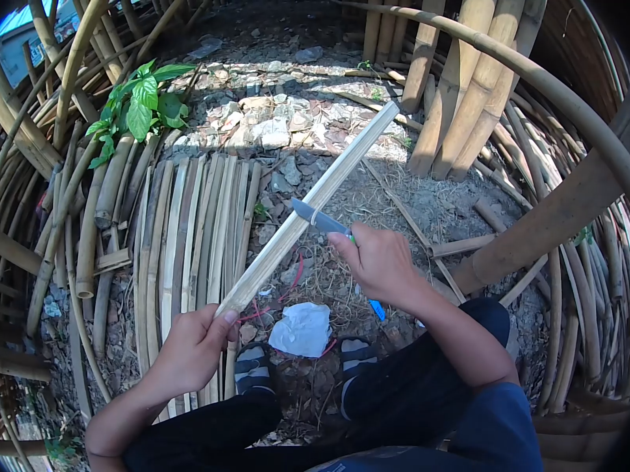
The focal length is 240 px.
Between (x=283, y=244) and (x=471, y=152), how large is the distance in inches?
32.74

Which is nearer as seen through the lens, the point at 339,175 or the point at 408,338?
the point at 339,175

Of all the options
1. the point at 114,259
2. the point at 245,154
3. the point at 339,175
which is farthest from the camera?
the point at 245,154

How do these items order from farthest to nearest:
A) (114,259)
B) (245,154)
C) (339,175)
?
(245,154) > (114,259) > (339,175)

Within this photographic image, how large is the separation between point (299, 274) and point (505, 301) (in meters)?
0.700

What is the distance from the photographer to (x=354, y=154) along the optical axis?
11.41 inches

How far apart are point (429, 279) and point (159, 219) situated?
84.7cm

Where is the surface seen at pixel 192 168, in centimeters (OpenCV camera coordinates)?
(-42.6, -24.2, 75.1)

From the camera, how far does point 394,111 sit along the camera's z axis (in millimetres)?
303

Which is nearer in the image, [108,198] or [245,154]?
[108,198]

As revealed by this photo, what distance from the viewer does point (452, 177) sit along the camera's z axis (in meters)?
0.858

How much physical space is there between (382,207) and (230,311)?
67.7cm

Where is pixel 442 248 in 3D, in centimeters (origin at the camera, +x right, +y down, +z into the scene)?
(37.1, 3.5, 63.7)

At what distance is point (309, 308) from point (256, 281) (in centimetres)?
40.6

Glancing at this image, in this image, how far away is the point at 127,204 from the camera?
71.6 cm

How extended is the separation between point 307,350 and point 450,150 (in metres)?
0.808

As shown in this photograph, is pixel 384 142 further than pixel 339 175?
Yes

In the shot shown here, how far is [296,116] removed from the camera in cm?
95.5

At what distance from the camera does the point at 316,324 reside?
2.122ft

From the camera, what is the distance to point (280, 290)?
700 millimetres

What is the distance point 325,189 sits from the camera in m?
0.282

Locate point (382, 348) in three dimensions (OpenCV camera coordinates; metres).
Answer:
(0.203, 0.328, 0.636)

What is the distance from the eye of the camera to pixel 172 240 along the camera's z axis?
2.120 ft
